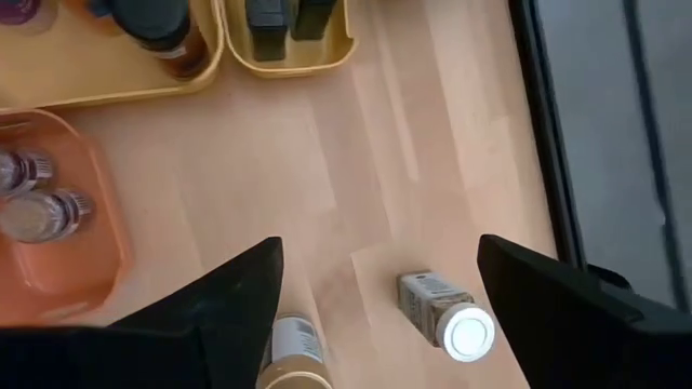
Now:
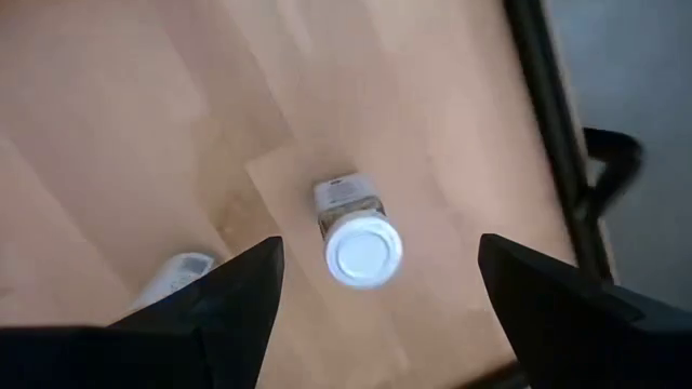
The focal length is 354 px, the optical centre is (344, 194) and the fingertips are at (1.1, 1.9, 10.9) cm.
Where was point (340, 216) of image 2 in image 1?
[448, 305]
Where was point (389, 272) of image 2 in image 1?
[486, 350]
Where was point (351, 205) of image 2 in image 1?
[454, 297]
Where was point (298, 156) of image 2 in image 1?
[391, 251]
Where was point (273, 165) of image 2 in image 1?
[370, 256]
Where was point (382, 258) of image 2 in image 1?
[481, 340]
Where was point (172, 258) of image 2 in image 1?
[283, 319]
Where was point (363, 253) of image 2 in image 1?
[470, 335]
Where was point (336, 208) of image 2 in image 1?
[441, 297]
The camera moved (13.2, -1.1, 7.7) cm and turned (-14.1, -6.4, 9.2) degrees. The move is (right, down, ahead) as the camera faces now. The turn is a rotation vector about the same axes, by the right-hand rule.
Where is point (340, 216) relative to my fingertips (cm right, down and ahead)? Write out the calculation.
Same point in image 1: (448, 305)
Lens distortion: small
Corrected for the turn = (448, 305) rotated by (14.1, 6.4, -9.2) degrees = (497, 196)
Disparity in x = 497 - 340 = 157 px
Pixels from centre = 497 - 344 = 153 px
Depth = (focal length · move right - pixels from centre · move ahead) / disparity = (354 · 13.2 - 153 · 7.7) / 157 = (4672.8 - 1178.1) / 157 = 3494.7 / 157 = 22.3 cm
Right of the camera = (x - centre x) · depth / focal length = (340 - 344) · 22.3 / 354 = -0.3 cm
Down from the camera = (y - centre y) · depth / focal length = (216 - 194) · 22.3 / 354 = 1.4 cm
Offset = (right, down, depth) - fingertips = (-0.3, 1.4, 22.3) - (1.1, 1.9, 10.9) = (-1.4, -0.5, 11.4) cm
Would the fingertips close on that exact spot? no
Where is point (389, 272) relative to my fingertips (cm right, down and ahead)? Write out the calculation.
Same point in image 1: (486, 350)
Lens distortion: small
Corrected for the turn = (486, 350) rotated by (14.1, 6.4, -9.2) degrees = (539, 233)
Disparity in x = 539 - 389 = 150 px
Pixels from centre = 539 - 344 = 195 px
Depth = (focal length · move right - pixels from centre · move ahead) / disparity = (354 · 13.2 - 195 · 7.7) / 150 = (4672.8 - 1501.5) / 150 = 3171.3 / 150 = 21.1 cm
Right of the camera = (x - centre x) · depth / focal length = (389 - 344) · 21.1 / 354 = 2.7 cm
Down from the camera = (y - centre y) · depth / focal length = (272 - 194) · 21.1 / 354 = 4.6 cm
Offset = (right, down, depth) - fingertips = (2.7, 4.6, 21.1) - (1.1, 1.9, 10.9) = (1.6, 2.7, 10.2) cm
Would the fingertips close on that exact spot? no
